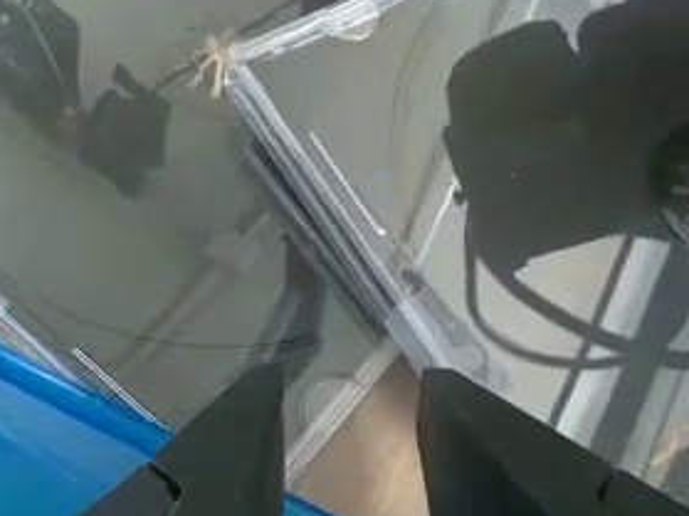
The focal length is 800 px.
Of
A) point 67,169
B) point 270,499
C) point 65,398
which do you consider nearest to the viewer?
point 270,499

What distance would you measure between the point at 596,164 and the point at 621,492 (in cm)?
8.0

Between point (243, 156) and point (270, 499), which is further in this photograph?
point (243, 156)

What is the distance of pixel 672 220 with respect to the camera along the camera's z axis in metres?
0.139

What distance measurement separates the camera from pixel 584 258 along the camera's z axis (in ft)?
0.439

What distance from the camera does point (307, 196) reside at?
0.427 feet

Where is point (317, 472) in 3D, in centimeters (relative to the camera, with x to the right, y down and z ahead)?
(-0.4, 3.2, 12.1)

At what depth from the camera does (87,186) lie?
132 mm

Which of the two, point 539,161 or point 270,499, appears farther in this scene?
point 539,161

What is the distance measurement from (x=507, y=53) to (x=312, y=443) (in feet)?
0.256

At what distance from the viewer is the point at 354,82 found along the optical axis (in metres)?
0.140

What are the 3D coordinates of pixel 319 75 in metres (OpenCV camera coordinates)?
(-0.005, -0.031, 0.139)

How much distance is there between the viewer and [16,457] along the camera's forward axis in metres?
0.103

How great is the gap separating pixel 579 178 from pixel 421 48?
1.41 inches

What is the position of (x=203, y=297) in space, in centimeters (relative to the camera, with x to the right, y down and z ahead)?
(-2.2, 0.6, 12.4)

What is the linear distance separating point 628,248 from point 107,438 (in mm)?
88

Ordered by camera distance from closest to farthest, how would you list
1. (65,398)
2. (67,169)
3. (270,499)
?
(270,499) < (65,398) < (67,169)

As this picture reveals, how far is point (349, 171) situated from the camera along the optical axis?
0.132m

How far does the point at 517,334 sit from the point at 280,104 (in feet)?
0.176

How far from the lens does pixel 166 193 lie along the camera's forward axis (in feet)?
0.433

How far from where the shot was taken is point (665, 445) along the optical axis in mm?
125

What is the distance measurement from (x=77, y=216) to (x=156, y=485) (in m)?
0.070
